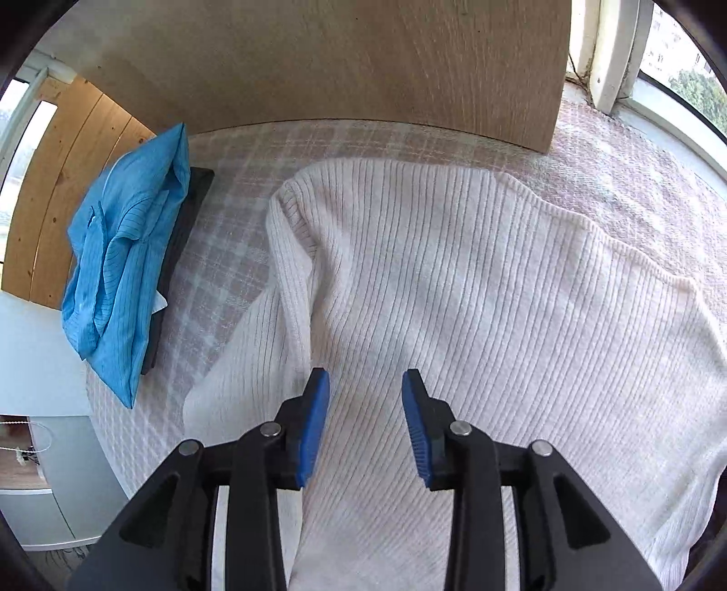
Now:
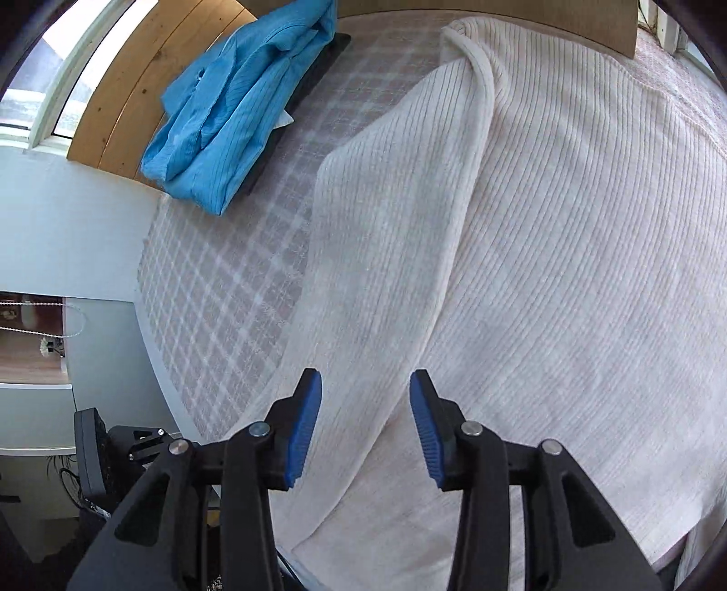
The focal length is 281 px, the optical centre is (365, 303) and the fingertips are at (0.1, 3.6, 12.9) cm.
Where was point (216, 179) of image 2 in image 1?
[118, 379]
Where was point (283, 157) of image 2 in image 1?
[169, 337]
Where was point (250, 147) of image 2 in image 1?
[136, 342]
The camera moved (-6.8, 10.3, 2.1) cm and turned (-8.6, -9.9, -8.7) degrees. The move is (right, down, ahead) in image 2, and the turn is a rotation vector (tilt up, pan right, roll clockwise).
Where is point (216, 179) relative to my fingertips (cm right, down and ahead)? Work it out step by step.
Match in image 1: (118, 379)
Lens distortion: too large to triangulate
Depth by eye ~ 19.7 cm
Right of the camera ~ -12.6 cm
Down from the camera ~ -10.5 cm
Offset = (right, down, depth) - fingertips = (-12.6, -10.5, 19.7) - (0.1, 3.6, 12.9) = (-12.7, -14.1, 6.8) cm
Between the fingers? no
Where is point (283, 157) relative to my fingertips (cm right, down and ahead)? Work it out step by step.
Match in image 1: (169, 337)
Lens distortion: too large to triangulate
Depth by eye ~ 21.9 cm
Right of the camera ~ -7.4 cm
Down from the camera ~ -13.0 cm
Offset = (right, down, depth) - fingertips = (-7.4, -13.0, 21.9) - (0.1, 3.6, 12.9) = (-7.5, -16.6, 9.0) cm
Between the fingers? no
